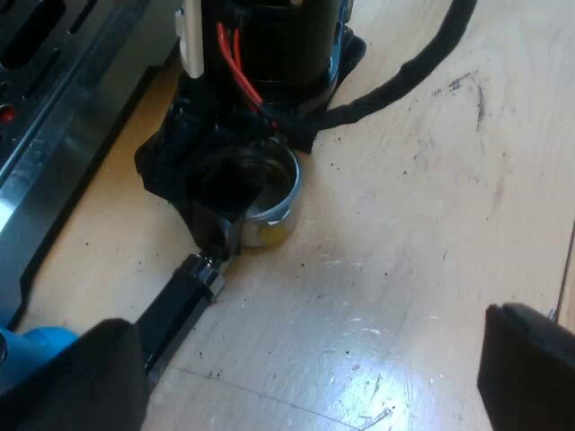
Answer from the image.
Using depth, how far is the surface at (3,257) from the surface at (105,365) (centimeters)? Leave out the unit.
21
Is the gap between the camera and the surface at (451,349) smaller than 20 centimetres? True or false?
False.
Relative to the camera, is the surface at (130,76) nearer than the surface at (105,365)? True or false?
False.
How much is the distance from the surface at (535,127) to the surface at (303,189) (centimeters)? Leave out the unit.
15
